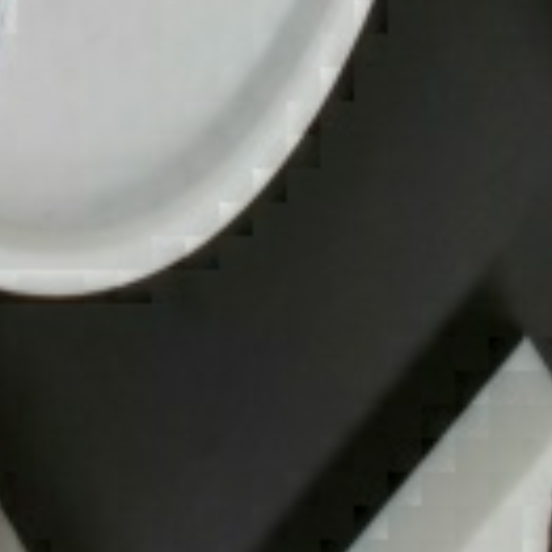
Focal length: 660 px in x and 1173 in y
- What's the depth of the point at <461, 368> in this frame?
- 8.6 inches
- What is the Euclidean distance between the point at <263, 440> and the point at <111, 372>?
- 2.0 inches
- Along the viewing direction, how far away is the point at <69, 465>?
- 8.3 inches
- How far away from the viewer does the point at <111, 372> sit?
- 8.1 inches
